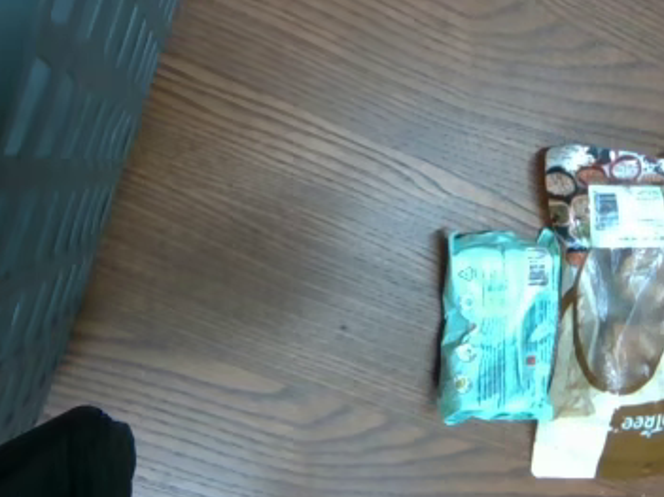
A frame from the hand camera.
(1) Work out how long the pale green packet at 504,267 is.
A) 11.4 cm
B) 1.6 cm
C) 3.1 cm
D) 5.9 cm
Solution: A) 11.4 cm
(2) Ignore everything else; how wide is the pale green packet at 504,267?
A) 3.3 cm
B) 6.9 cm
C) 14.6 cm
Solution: B) 6.9 cm
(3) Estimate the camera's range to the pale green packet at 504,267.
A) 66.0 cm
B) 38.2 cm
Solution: B) 38.2 cm
